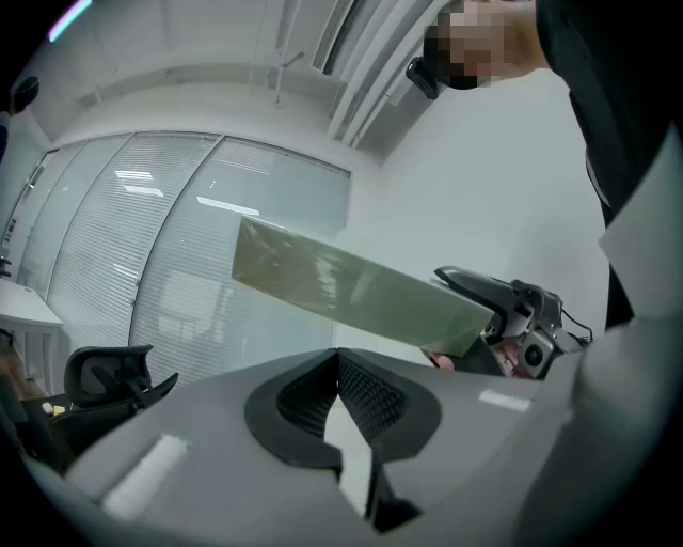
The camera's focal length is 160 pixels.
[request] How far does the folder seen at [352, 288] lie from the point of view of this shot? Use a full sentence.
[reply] The z-distance from the camera to the folder seen at [352, 288] is 14.2 centimeters.
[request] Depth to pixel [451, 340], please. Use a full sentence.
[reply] From where the picture was taken, pixel [451, 340] is about 15.1 centimeters away.
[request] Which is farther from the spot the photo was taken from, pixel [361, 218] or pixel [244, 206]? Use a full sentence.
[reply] Between pixel [361, 218] and pixel [244, 206], the greater distance from the camera belongs to pixel [361, 218].
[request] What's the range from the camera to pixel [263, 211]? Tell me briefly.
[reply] Pixel [263, 211] lies at roughly 88.2 centimeters from the camera.
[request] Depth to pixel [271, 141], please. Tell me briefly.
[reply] The distance between the lens and pixel [271, 141] is 101.1 centimeters.
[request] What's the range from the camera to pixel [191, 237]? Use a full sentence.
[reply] From the viewpoint of this photo, pixel [191, 237] is 68.3 centimeters away.
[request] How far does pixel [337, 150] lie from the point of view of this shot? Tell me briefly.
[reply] The scene depth at pixel [337, 150] is 125.3 centimeters.
